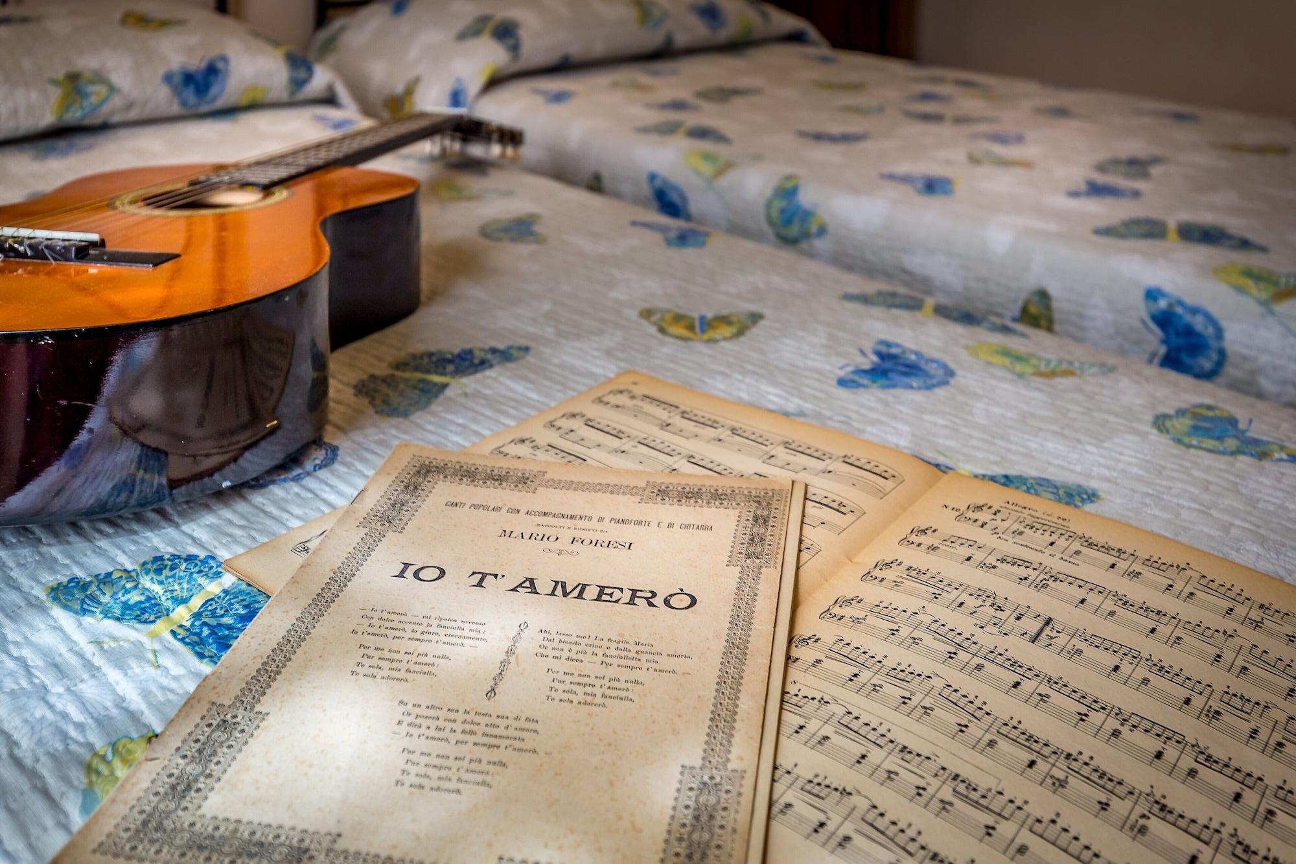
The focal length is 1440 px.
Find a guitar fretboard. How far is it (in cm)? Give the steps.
Pixel: (360, 147)
Opposite edges: (194, 181), (518, 131)
Span in pixels = sqrt((518 - 194)**2 + (181 - 131)**2) = 328 px
Real span ~ 36.0 cm
Distance from the camera = focal length * real span / span in pixels = 1440 * 36.0 / 328 = 158.0 cm
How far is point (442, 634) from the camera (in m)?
0.908
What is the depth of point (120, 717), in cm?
86.7
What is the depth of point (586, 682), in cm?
87.9
